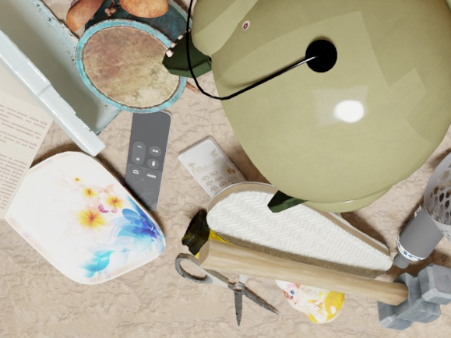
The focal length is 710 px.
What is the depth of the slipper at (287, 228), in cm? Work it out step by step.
Edge pixels: (206, 208), (390, 257)
Actual span parallel to the image plane ≈ 22.9 cm
Apparent span = √((390 - 206)² + (257 - 208)²) = 190 px
Depth = focal length · actual span / apparent span = 710 · 22.9 / 190 = 85.6 cm
